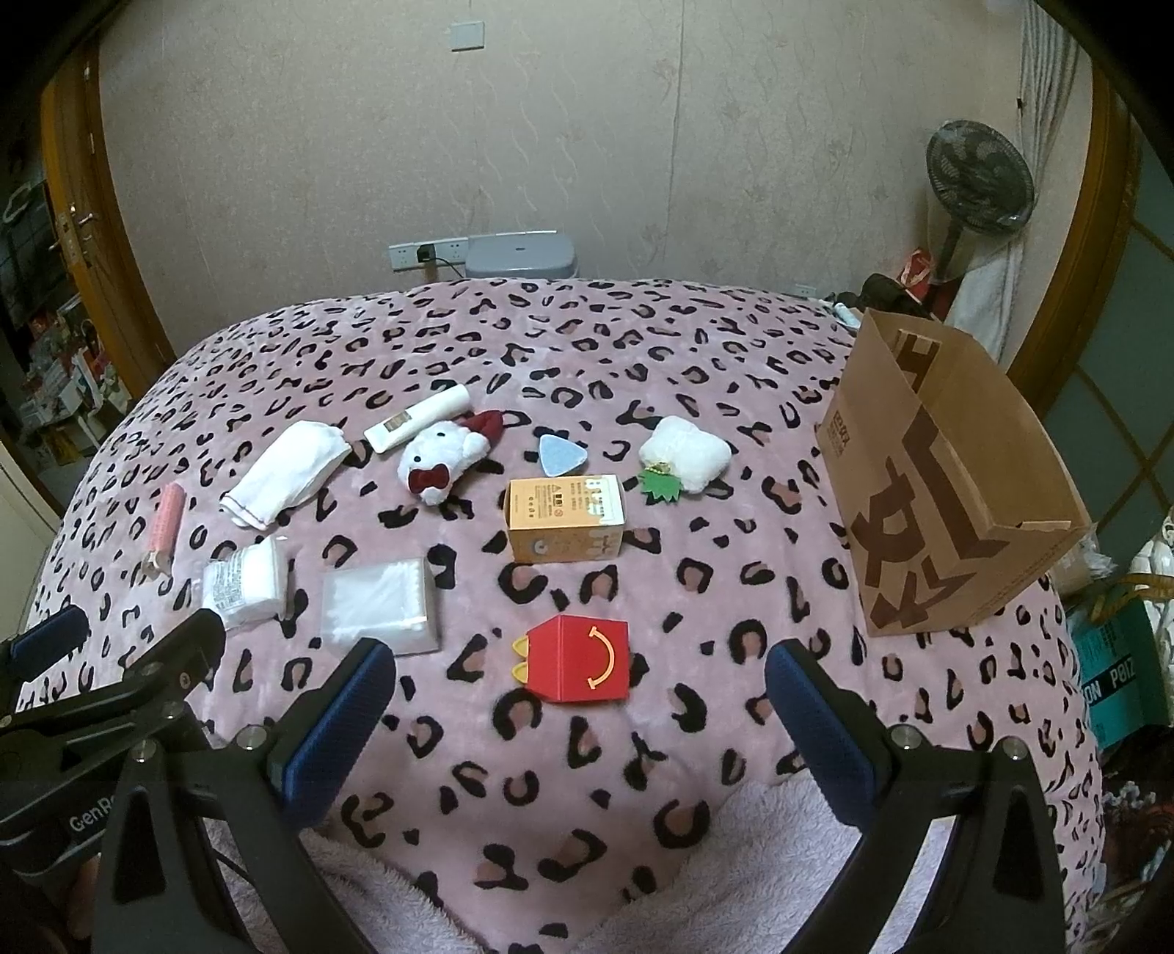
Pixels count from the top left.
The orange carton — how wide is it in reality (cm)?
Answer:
Probably around 8.1 centimetres.
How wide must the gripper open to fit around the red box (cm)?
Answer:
The red box: about 6.7 centimetres.
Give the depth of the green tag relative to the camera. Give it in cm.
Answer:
36.6 centimetres.
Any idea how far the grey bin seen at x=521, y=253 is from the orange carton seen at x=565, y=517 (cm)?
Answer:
Somewhere around 90.8 centimetres.
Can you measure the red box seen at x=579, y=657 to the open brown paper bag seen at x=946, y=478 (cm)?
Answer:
roughly 25.0 centimetres
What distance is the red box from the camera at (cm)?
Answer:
It's roughly 25.4 centimetres from the lens.
